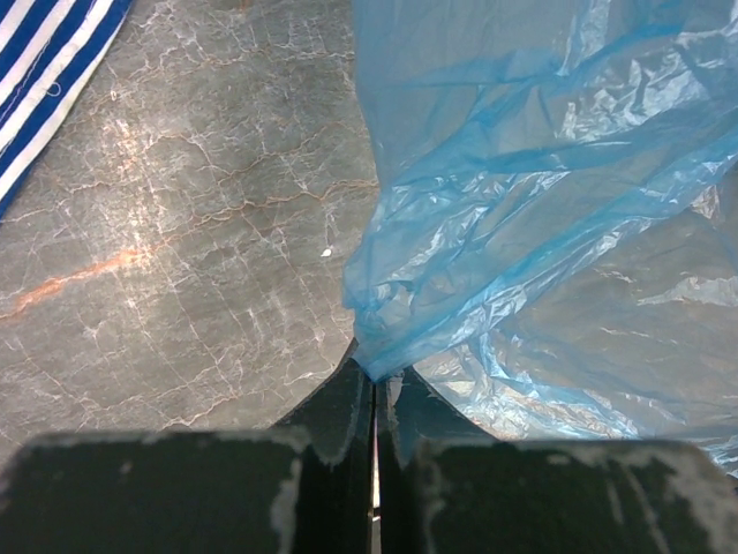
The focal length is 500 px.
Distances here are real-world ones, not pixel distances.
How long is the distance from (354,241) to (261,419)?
10.3cm

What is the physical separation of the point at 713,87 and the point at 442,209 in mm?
155

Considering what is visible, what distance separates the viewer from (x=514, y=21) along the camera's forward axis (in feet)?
0.749

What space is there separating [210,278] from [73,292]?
0.055 m

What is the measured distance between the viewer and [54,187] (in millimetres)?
198

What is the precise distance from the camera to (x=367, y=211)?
0.234m

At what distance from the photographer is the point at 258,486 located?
3.1cm

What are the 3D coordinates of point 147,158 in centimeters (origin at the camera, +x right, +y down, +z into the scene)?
(-9.0, -4.8, 20.3)

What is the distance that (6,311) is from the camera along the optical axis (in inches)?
8.16

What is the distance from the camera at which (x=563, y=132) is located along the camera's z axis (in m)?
0.250

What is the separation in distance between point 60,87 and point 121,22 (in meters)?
0.032

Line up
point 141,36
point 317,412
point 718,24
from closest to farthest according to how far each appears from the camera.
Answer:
point 317,412
point 141,36
point 718,24

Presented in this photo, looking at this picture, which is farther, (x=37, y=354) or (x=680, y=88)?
(x=680, y=88)

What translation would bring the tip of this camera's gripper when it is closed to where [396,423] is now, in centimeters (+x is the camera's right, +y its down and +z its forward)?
(0.2, 0.5, -6.8)

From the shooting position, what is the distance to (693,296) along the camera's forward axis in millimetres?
304

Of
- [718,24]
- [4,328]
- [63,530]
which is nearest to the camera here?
[63,530]

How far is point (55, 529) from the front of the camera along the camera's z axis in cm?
3.0

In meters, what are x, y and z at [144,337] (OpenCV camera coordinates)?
(-0.101, 0.027, 0.226)

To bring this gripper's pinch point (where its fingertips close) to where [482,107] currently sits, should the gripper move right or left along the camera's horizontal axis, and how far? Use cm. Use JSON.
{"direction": "right", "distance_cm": 5.3}

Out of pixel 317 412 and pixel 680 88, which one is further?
pixel 680 88

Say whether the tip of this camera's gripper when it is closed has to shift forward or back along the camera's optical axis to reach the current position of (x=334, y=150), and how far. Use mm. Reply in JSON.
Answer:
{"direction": "forward", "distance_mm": 73}

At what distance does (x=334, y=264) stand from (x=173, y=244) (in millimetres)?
72

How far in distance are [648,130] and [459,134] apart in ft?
0.348

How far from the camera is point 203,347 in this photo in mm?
235

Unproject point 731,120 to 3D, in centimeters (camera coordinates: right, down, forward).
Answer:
(19.2, -8.3, 25.7)

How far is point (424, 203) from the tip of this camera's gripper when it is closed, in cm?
10.7

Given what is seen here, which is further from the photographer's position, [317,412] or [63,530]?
[317,412]
